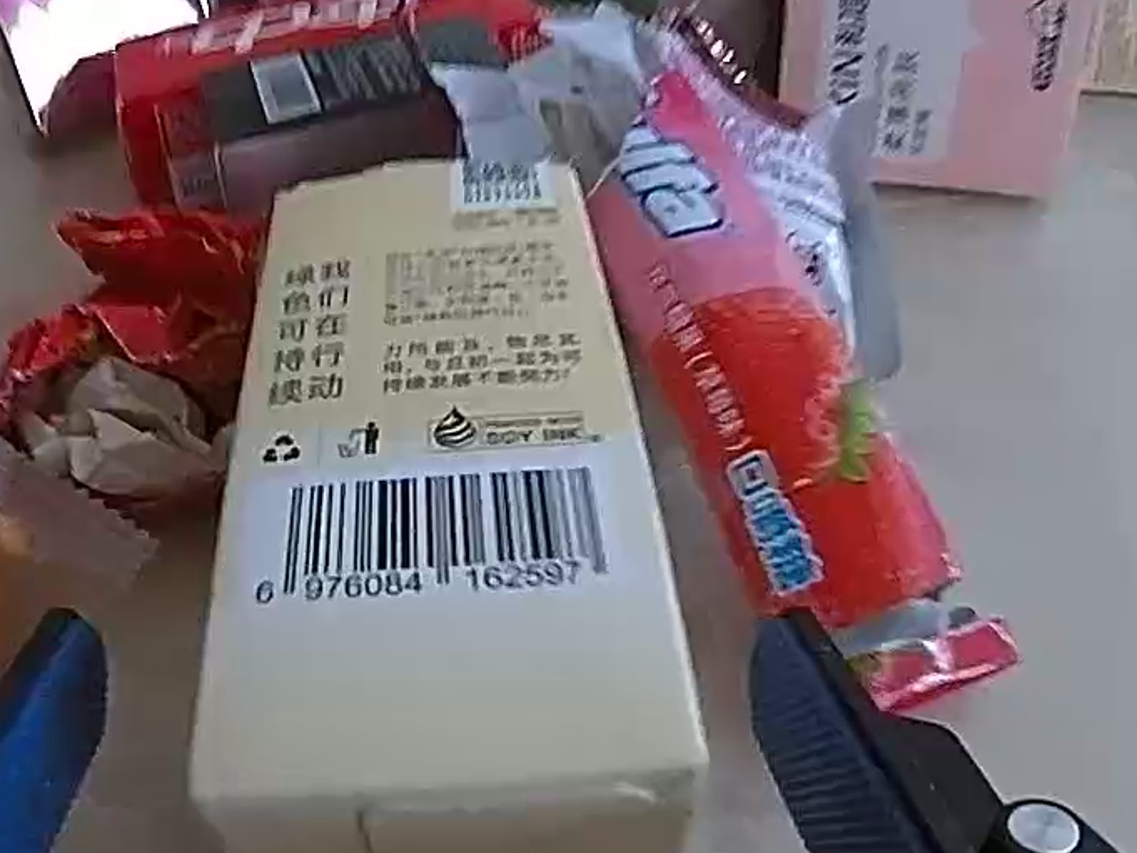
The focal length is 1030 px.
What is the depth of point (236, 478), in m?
0.11
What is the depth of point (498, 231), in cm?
13.8
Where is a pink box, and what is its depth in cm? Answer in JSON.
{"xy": [959, 7], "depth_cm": 19.5}
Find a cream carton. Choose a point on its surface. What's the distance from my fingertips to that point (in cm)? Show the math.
Where the fingertips would meet: pixel (441, 634), depth: about 12.9 cm
Cream carton: pixel (448, 721), depth: about 8.4 cm
Ahead = object depth - fingertip depth = 8.4 - 12.9 = -4.5 cm
Right of the fingertips: about 0.0 cm
Down from the fingertips: about -0.5 cm
Straight-line distance = sqrt(ahead^2 + right^2 + down^2) = sqrt((-4.5)^2 + 0.0^2 + (-0.5)^2) = 4.5 cm
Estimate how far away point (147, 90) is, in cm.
21.8
